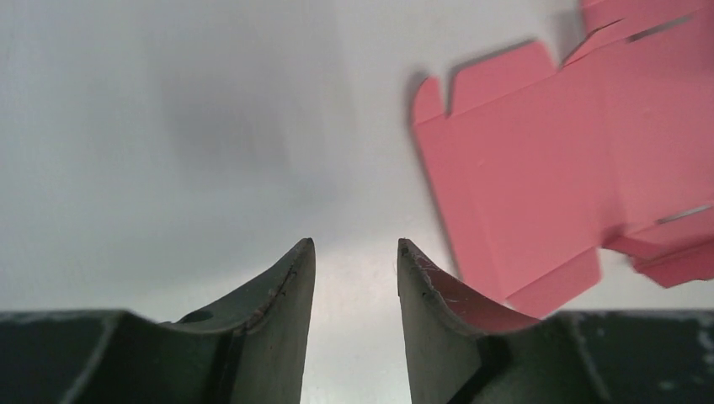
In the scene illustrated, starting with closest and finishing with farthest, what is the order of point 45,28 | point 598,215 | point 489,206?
point 45,28
point 489,206
point 598,215

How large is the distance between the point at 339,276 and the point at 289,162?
2.60 inches

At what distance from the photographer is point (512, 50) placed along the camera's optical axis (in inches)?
7.98

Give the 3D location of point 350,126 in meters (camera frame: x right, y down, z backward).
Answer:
(-0.004, -0.039, -0.184)

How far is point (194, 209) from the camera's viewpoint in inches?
6.64

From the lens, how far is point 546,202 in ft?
0.738

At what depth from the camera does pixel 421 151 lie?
0.644 feet

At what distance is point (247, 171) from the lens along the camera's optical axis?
0.173 meters

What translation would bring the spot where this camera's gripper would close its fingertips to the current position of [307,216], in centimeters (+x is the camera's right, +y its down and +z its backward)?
(-2.4, -1.1, -3.5)

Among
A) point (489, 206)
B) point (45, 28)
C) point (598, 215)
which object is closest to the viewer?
point (45, 28)

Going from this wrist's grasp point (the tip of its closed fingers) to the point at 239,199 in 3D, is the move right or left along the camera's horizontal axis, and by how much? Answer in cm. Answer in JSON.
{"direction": "left", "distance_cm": 5.6}

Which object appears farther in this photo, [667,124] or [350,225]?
[667,124]

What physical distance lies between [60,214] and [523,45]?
24.6cm

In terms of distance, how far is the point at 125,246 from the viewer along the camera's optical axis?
0.534 ft

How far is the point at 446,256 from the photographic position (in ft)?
0.691

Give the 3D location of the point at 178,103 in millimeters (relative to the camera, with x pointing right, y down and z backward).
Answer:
(-80, -45, -160)

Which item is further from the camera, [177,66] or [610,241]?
[610,241]

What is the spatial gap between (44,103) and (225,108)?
70mm

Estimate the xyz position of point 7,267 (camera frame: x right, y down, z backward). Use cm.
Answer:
(-14.8, 2.7, -15.1)

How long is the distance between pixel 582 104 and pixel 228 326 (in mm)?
240

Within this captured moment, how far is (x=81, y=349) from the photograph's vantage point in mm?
32

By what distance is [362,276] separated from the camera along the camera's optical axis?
0.197 meters

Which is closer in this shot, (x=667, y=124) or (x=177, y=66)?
(x=177, y=66)

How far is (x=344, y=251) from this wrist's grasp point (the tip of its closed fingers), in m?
0.044

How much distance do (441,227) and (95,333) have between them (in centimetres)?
18.8

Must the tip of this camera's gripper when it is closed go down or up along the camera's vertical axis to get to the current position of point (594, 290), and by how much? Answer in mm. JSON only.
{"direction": "down", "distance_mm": 43}

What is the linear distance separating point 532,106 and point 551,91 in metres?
0.016
